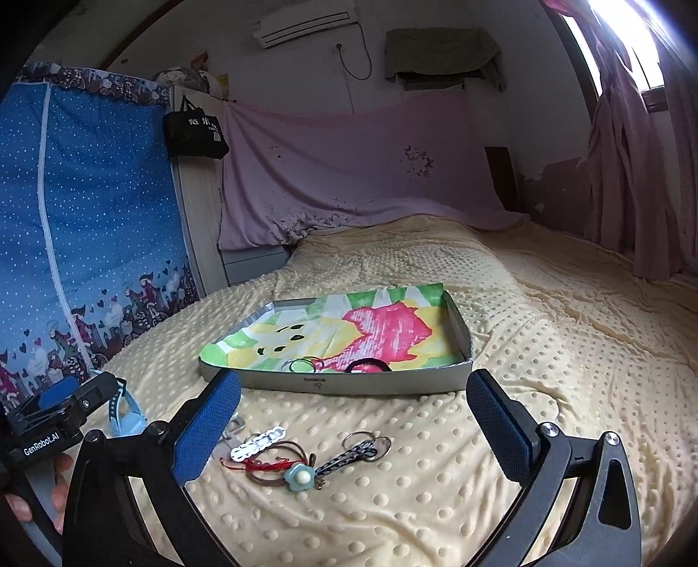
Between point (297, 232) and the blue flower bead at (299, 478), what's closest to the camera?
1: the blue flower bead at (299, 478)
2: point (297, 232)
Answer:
1
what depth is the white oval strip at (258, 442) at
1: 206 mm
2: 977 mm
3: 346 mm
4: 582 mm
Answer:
1
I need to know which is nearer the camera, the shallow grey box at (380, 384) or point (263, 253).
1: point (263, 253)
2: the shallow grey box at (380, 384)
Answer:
2
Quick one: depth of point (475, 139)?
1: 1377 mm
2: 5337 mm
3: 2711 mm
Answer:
1
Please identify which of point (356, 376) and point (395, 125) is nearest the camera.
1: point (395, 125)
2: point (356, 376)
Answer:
2
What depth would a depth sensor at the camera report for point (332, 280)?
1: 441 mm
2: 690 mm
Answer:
2
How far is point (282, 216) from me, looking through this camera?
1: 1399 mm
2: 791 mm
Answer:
1
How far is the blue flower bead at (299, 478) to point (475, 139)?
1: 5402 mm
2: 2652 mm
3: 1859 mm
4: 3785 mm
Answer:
3
